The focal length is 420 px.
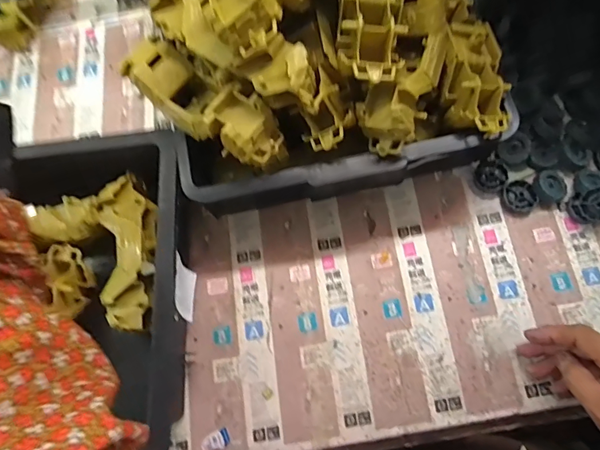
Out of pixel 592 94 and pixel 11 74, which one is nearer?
pixel 592 94

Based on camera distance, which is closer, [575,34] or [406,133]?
[406,133]

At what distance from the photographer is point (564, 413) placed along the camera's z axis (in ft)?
1.380

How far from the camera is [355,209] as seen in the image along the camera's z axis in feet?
1.660

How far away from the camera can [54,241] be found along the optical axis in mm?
477

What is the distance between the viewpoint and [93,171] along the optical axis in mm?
478

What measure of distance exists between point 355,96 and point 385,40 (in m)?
0.060

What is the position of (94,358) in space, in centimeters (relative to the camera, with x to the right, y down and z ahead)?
(-12.3, 8.1, 26.4)

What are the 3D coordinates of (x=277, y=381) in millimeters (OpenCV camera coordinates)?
(-23, 167, 454)

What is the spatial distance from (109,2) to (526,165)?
0.611 meters

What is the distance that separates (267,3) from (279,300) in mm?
298

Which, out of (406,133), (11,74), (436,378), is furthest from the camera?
(11,74)

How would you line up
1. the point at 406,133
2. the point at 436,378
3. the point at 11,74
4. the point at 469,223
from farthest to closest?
the point at 11,74
the point at 469,223
the point at 436,378
the point at 406,133

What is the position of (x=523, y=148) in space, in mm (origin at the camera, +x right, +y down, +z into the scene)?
(261, -89, 478)

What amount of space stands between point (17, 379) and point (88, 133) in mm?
423

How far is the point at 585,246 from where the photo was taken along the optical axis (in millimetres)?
457

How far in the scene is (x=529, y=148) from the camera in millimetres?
477

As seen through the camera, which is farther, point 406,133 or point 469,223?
point 469,223

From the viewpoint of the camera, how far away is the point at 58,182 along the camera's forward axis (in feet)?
1.550

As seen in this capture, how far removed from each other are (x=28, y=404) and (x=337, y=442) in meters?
0.305

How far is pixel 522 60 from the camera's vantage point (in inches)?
18.76

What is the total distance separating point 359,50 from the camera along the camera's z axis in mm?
361

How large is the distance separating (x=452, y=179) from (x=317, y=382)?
0.283 metres
